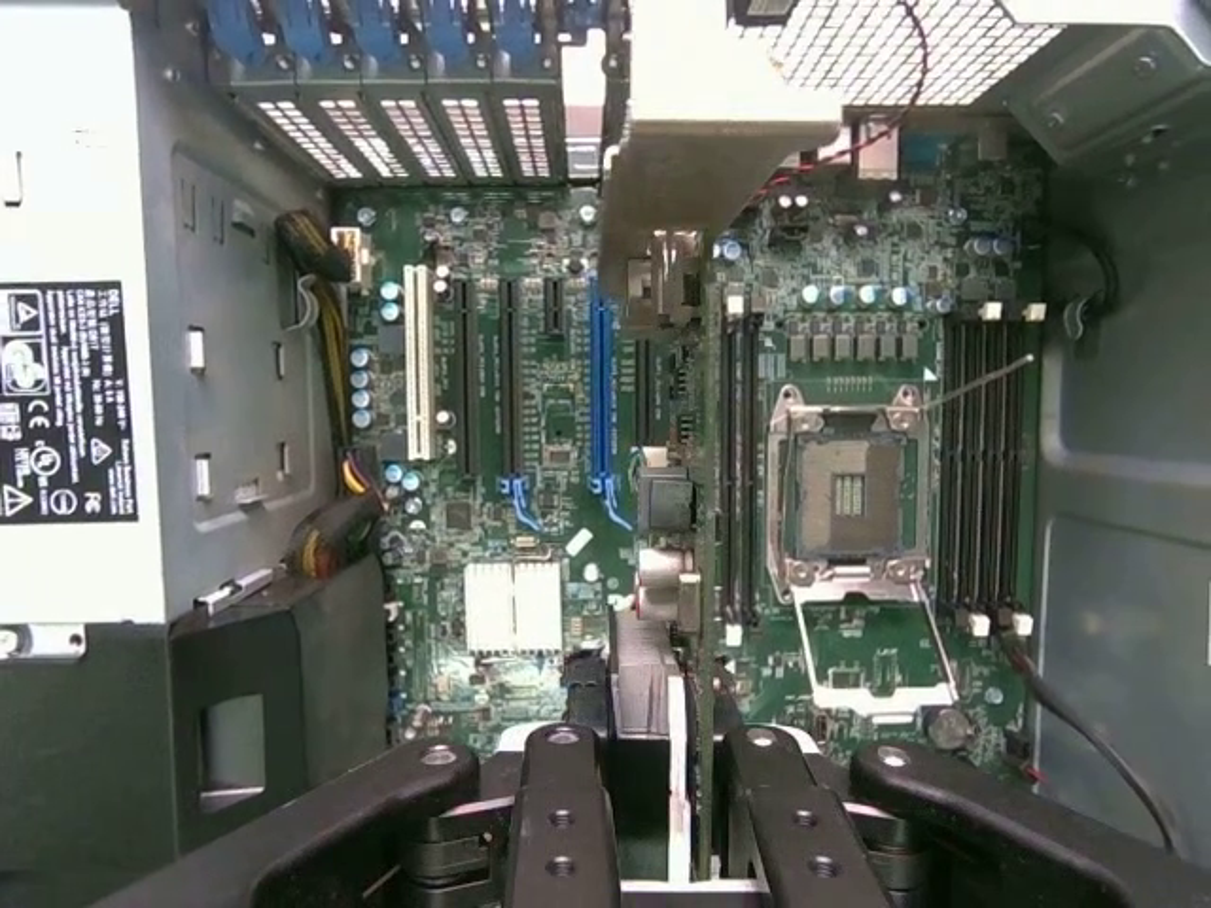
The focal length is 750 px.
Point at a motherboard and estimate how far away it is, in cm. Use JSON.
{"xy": [859, 396], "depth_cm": 34.7}
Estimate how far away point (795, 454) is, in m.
0.347
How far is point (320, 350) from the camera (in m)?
0.326
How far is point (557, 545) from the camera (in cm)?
34.9
